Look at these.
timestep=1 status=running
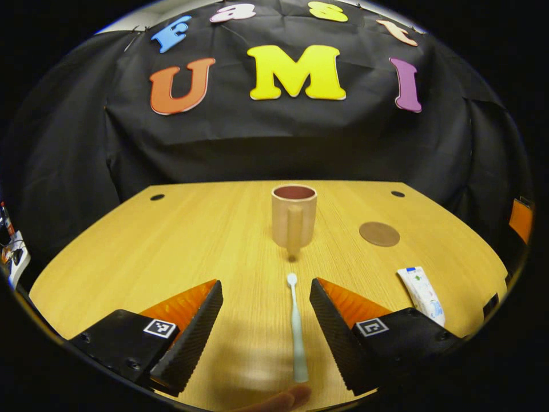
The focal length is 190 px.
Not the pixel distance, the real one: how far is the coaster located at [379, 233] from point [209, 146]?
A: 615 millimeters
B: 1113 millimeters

A

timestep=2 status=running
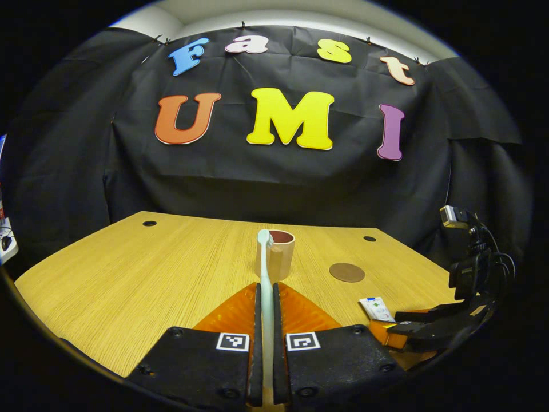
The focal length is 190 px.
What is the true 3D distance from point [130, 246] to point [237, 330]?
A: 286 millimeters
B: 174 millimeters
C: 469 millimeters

C

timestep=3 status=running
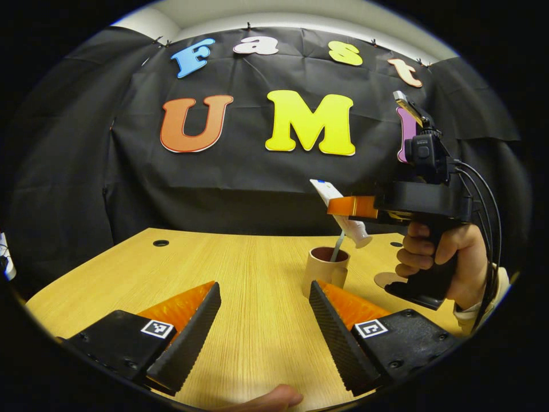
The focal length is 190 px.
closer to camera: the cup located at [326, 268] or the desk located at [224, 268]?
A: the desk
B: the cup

B

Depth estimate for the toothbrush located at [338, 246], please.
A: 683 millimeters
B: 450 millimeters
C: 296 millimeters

C

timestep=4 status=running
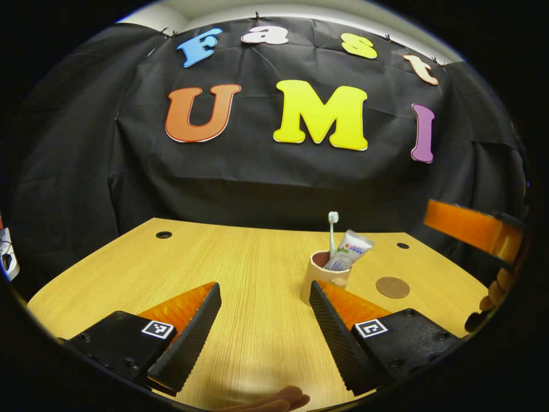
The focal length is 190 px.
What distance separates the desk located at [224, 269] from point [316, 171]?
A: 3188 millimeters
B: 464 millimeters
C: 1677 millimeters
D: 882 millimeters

B

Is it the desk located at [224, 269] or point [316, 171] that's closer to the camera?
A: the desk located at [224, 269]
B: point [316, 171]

A

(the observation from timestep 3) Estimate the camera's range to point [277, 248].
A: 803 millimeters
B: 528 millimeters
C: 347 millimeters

B

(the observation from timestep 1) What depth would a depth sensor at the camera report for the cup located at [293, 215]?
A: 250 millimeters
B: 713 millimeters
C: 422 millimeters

A

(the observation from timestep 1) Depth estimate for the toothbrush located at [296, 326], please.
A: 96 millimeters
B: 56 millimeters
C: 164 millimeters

C

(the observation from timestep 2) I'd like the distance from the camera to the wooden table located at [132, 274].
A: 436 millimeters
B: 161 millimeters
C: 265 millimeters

C

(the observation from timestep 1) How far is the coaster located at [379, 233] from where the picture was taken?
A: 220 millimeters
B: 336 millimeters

B

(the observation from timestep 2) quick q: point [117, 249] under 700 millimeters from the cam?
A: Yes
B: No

A

